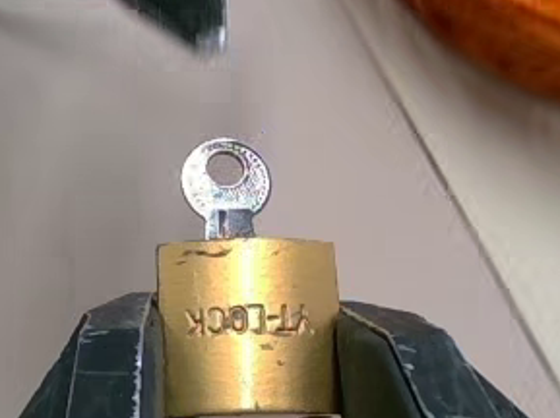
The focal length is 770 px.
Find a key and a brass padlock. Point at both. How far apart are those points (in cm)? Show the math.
Key: pixel (225, 188), depth ≈ 11.0 cm
Brass padlock: pixel (250, 339), depth ≈ 9.4 cm
Gap in the image plane ≈ 2.1 cm
Depth gap = 11.0 − 9.4 = 1.6 cm
Total distance = √(gap in the image plane² + depth gap²) = √(2.1² + 1.6²) = 2.6 cm
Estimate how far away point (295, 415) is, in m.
0.093
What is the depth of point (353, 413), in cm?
9.2
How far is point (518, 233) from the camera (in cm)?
33.8
